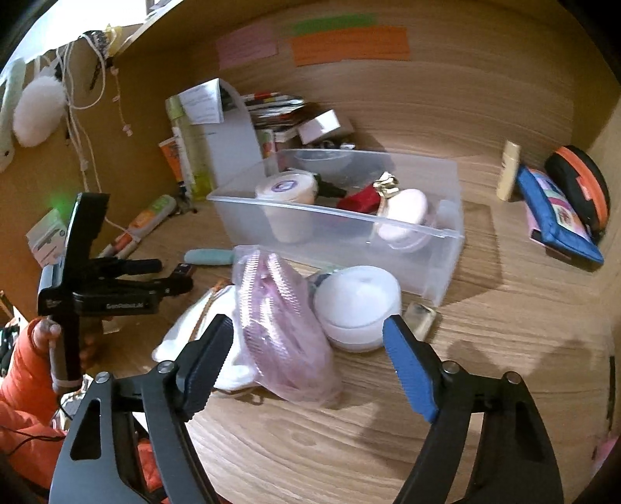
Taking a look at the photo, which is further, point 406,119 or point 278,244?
point 406,119

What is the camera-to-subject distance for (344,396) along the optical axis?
0.475 ft

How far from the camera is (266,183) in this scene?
27.1cm

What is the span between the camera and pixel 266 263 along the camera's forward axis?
0.520 ft

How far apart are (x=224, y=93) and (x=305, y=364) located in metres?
0.370

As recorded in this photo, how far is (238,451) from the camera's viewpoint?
119mm

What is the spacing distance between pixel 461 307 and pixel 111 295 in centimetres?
30.0

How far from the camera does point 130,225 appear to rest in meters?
0.360

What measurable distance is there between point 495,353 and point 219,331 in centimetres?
20.0

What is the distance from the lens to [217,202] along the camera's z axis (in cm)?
25.0

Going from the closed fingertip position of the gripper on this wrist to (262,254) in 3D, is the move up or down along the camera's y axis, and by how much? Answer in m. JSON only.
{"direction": "up", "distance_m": 0.039}

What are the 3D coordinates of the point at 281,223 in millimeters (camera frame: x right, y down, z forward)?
(-23, -32, 222)

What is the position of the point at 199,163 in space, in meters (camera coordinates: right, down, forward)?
(-0.204, -0.180, 0.399)

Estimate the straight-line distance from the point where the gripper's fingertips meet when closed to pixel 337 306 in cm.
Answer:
4.4

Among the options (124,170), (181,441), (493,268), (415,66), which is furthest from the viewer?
(124,170)

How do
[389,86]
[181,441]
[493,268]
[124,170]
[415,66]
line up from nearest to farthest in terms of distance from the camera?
[181,441] → [493,268] → [415,66] → [389,86] → [124,170]

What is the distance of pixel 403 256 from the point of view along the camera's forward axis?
0.578 ft

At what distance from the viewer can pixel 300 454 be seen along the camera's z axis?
0.116m

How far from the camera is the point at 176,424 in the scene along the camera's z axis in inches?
1.79

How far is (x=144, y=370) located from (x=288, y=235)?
7.77 inches

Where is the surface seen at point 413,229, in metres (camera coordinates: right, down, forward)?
(0.072, -0.019, 0.151)

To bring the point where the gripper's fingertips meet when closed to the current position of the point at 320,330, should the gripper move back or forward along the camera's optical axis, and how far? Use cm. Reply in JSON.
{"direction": "forward", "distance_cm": 2.4}

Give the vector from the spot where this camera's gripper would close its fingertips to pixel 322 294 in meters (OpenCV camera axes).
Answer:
(0.011, -0.009, 0.050)

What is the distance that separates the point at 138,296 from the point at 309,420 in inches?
6.57

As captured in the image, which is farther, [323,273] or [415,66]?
[415,66]

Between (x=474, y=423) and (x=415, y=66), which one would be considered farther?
(x=415, y=66)

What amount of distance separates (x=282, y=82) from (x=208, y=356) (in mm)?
473
